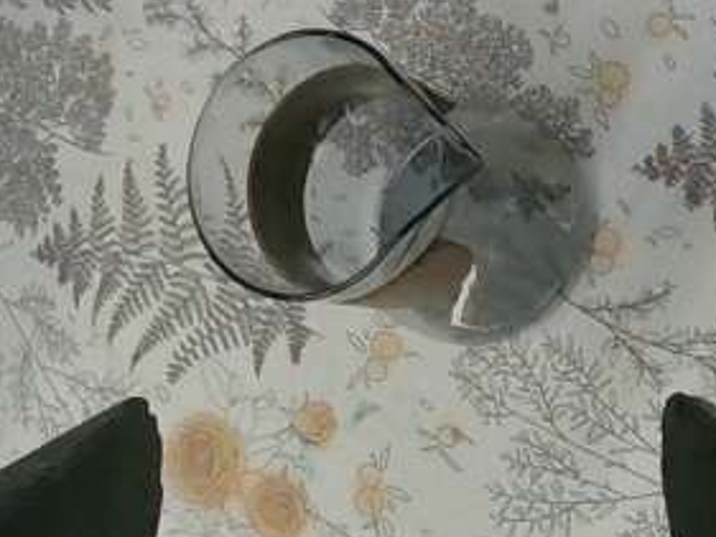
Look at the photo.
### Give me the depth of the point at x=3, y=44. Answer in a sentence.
From the lens, the point at x=3, y=44 is about 20 inches away.

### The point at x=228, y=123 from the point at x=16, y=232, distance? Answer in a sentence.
In the real scene, the point at x=228, y=123 and the point at x=16, y=232 are separated by 10 inches, point to point.

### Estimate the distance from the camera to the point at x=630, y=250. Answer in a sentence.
The depth of the point at x=630, y=250 is 14 inches.

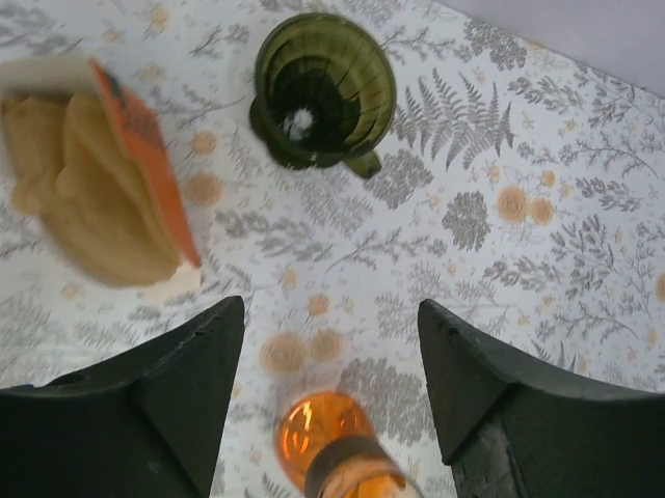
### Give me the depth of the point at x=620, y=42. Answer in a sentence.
From the lens, the point at x=620, y=42 is about 17 inches away.

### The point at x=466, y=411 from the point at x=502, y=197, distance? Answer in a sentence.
In the real scene, the point at x=466, y=411 and the point at x=502, y=197 are separated by 15 inches, point to point.

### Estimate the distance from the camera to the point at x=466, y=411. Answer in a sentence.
The depth of the point at x=466, y=411 is 4 inches.

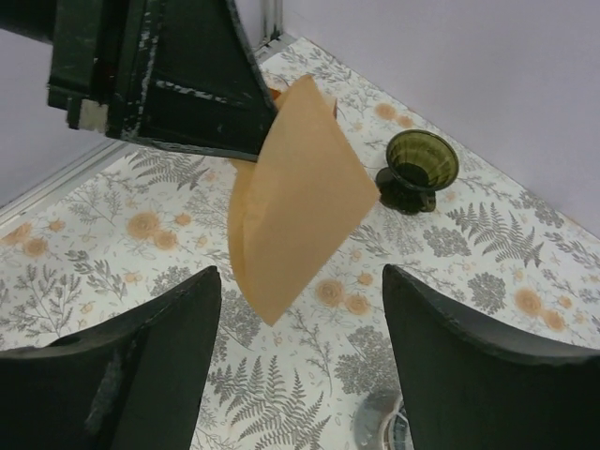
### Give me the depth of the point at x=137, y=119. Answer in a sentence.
From the lens, the point at x=137, y=119 is about 5 inches away.

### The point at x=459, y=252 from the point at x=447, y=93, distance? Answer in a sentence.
In the real scene, the point at x=459, y=252 and the point at x=447, y=93 are separated by 10 inches, point to point.

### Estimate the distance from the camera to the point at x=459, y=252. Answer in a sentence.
The depth of the point at x=459, y=252 is 22 inches.

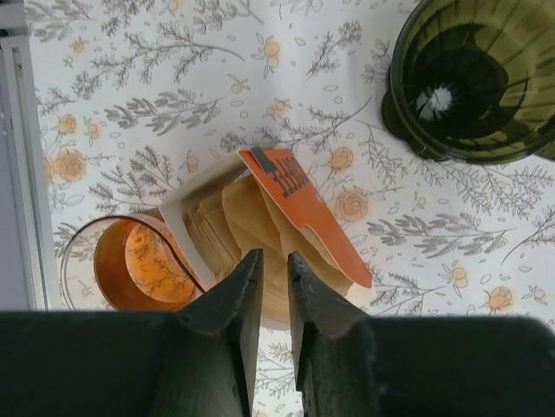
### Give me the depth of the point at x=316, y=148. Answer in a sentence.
From the lens, the point at x=316, y=148 is about 11 inches away.

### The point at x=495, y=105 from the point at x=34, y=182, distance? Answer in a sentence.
In the real scene, the point at x=495, y=105 and the point at x=34, y=182 are separated by 16 inches, point to point.

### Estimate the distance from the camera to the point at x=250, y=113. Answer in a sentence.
The depth of the point at x=250, y=113 is 11 inches.

